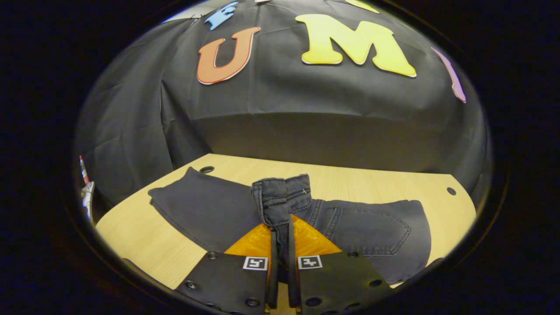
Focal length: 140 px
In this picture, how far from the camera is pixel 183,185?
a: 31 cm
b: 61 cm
a: 31 cm
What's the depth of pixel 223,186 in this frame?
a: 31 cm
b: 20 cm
a: 31 cm
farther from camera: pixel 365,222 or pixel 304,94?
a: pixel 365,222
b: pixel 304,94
b: pixel 304,94
